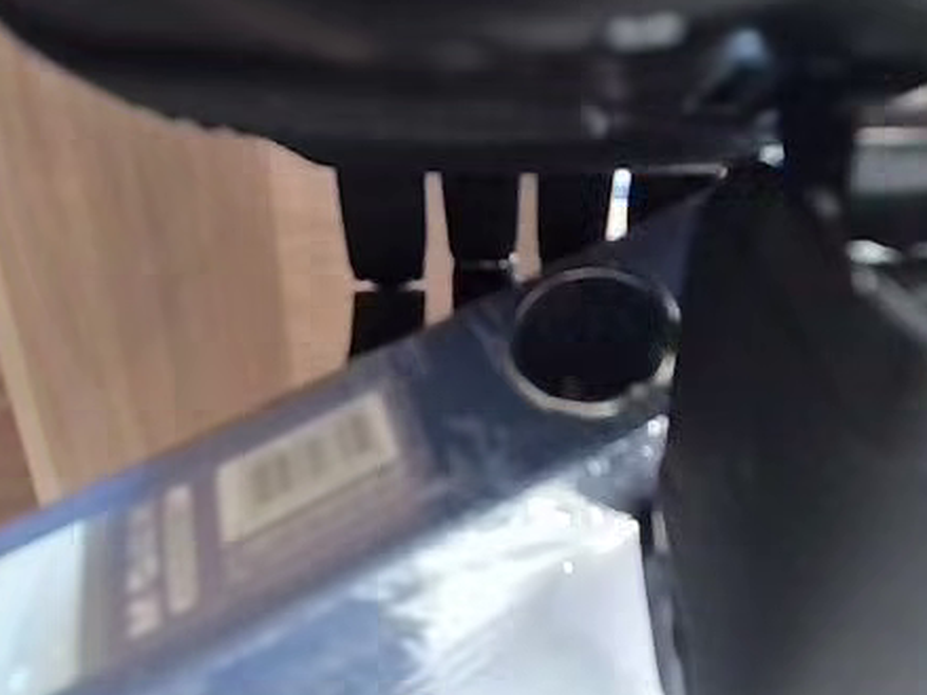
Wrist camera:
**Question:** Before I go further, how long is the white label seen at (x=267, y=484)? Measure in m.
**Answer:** I'd guess 0.024 meters.

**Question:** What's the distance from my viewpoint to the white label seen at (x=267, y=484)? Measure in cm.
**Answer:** It's 8.3 centimeters away.

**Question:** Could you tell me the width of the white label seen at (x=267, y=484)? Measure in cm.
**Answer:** That'd be about 1.0 centimeters.

